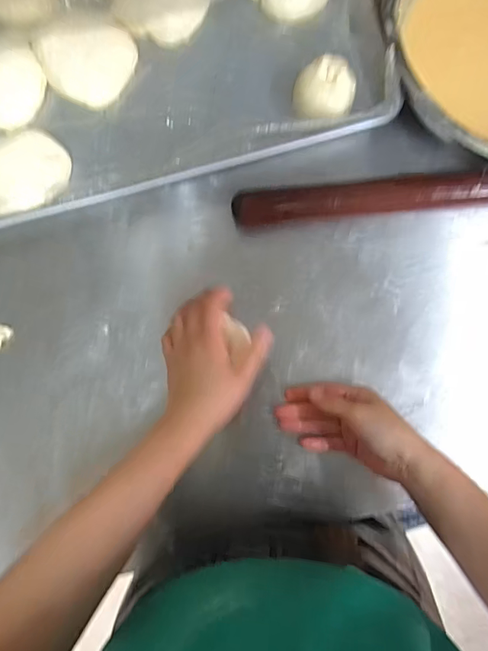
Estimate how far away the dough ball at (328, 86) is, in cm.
49.5
